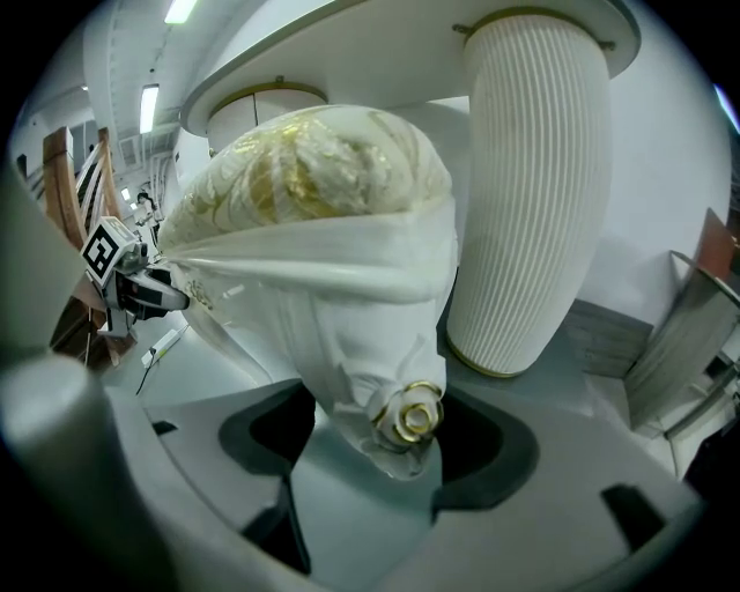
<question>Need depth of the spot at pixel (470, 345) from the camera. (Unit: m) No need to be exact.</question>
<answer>approx. 0.38 m</answer>
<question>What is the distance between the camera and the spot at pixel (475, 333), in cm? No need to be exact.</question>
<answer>approx. 36 cm</answer>
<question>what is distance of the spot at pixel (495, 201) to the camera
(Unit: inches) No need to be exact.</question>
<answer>approx. 9 in</answer>
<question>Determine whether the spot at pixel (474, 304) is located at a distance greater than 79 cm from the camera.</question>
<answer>no</answer>
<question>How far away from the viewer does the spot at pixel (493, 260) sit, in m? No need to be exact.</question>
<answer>approx. 0.27 m</answer>
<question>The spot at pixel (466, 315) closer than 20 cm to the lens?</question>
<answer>no</answer>
